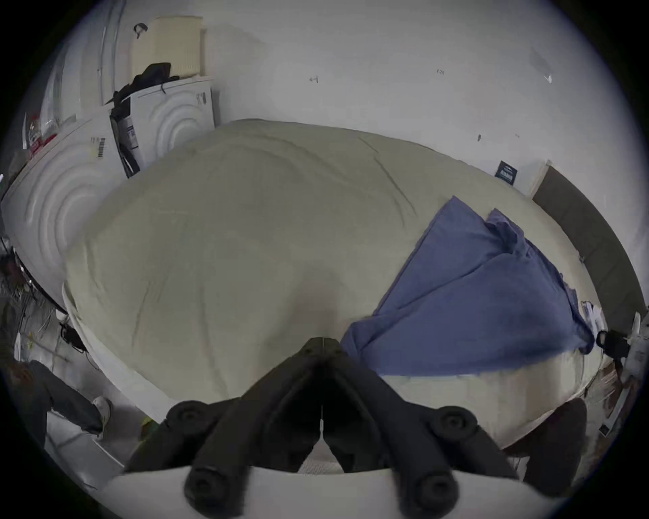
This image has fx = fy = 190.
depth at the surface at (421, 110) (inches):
28.5
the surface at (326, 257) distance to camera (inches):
9.6
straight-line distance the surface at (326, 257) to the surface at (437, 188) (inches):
15.6
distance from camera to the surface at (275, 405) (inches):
2.1
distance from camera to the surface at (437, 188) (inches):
16.9
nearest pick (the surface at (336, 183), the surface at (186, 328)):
surface at (186, 328)
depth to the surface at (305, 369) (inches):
3.1
